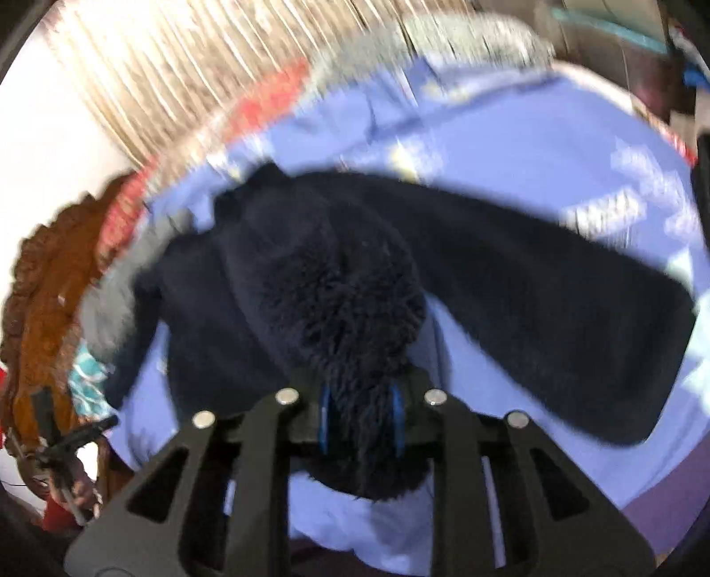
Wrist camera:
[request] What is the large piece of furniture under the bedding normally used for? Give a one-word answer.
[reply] Sleeping
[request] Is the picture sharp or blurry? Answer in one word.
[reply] Blurry
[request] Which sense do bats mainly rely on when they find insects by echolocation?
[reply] Their hearing
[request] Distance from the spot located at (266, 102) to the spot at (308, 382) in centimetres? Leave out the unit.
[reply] 79.6
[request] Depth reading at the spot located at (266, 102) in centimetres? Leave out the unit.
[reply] 62.1
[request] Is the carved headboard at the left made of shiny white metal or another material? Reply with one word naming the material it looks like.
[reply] Wood
